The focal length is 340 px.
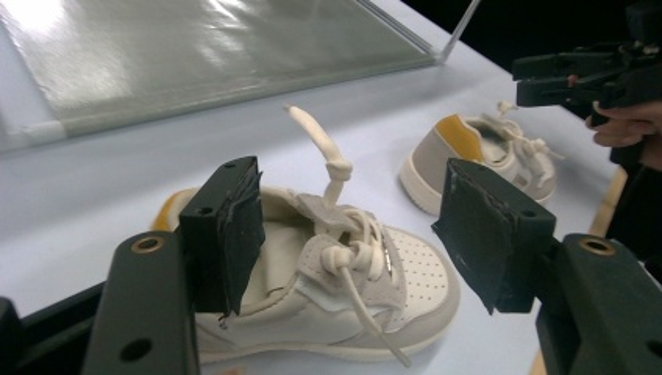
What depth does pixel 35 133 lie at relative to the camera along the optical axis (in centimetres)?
18.8

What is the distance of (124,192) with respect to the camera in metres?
0.191

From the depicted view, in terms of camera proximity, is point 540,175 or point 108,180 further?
point 540,175

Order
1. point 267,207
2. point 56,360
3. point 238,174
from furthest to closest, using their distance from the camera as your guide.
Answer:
1. point 267,207
2. point 238,174
3. point 56,360

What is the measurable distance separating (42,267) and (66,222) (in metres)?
0.025

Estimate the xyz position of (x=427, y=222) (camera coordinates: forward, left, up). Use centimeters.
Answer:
(25.8, -7.3, -2.6)

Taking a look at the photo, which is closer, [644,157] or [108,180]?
[108,180]

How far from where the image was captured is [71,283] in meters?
0.153

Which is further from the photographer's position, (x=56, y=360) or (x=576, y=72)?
(x=576, y=72)

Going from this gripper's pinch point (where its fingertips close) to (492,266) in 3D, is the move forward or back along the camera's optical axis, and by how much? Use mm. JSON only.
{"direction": "back", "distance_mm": 29}

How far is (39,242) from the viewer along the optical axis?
6.28 inches

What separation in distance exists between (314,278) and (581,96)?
0.343 meters

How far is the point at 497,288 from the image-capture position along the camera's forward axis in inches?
3.18

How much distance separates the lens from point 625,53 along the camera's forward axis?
0.301m

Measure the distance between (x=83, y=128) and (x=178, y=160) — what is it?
2.23 inches

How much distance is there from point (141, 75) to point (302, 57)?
161 mm

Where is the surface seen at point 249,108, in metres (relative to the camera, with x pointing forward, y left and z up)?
(0.276, 0.067, 0.064)

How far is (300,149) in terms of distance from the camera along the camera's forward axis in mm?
265

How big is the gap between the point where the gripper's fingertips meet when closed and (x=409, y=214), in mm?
155

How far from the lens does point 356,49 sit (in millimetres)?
413

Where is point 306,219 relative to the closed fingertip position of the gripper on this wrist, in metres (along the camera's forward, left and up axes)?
(0.041, 0.021, -0.012)

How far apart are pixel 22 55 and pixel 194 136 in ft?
0.416

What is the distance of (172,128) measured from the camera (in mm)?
234

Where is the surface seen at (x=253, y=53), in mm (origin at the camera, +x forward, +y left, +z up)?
(329, 75, 130)

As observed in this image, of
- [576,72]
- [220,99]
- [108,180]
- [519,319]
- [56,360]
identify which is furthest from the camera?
[576,72]

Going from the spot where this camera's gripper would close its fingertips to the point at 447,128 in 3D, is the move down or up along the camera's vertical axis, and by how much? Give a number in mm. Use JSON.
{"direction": "up", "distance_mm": 43}

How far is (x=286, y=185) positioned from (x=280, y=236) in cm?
9.5
